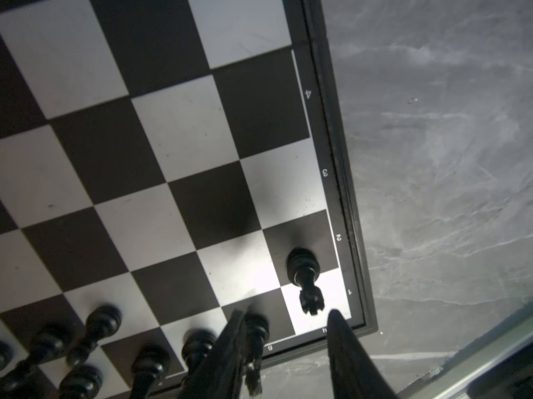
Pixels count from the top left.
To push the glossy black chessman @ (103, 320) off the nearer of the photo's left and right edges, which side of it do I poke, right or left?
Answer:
right
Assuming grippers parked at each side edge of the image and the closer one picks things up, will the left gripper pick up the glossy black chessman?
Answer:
yes
